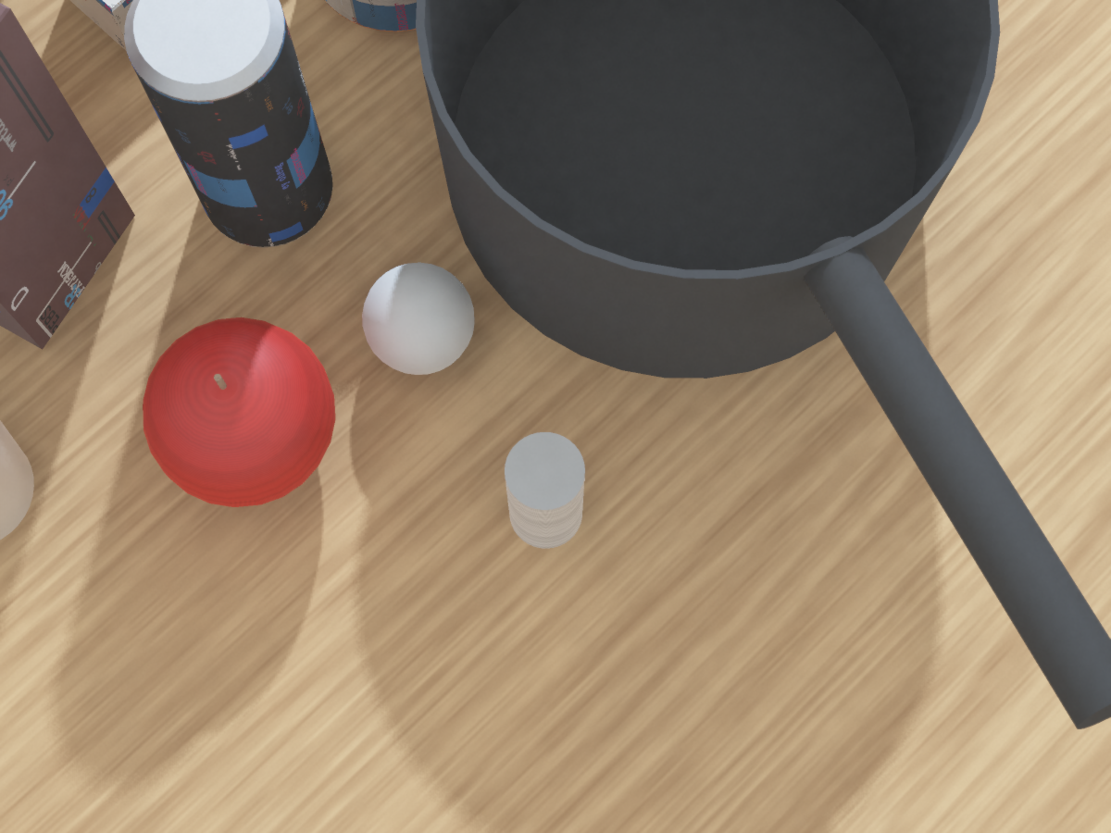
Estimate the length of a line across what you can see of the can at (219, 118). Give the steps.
Real span ≈ 5.1 cm
Edges: (167, 135), (307, 92)
Span in the image = √((307 - 167)² + (135 - 92)²) = 146 px
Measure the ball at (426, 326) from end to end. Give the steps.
Real span ≈ 4.2 cm
Edges: (378, 279), (458, 358)
Span in the image = √((458 - 378)² + (358 - 279)²) = 112 px
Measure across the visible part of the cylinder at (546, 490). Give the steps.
Real span ≈ 2.7 cm
Edges: (506, 490), (583, 490)
Span in the image = 583 - 506 = 77 px
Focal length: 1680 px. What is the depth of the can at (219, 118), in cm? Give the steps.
Distance from the camera = focal length × real span / span in the image = 1680 × 5.1 / 146 = 58.7 cm
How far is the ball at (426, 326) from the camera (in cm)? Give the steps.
Distance from the camera = focal length × real span / span in the image = 1680 × 4.2 / 112 = 63.0 cm
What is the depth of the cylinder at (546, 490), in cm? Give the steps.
Distance from the camera = focal length × real span / span in the image = 1680 × 2.7 / 77 = 58.9 cm
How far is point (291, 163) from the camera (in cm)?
61.5
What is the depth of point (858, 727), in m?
0.620
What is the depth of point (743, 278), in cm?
54.7
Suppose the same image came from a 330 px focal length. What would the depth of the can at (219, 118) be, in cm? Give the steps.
Distance from the camera = focal length × real span / span in the image = 330 × 5.1 / 146 = 11.5 cm
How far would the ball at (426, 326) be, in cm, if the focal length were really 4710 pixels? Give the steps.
Distance from the camera = focal length × real span / span in the image = 4710 × 4.2 / 112 = 176.6 cm
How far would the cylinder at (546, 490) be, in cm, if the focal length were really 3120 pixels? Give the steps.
Distance from the camera = focal length × real span / span in the image = 3120 × 2.7 / 77 = 109.4 cm
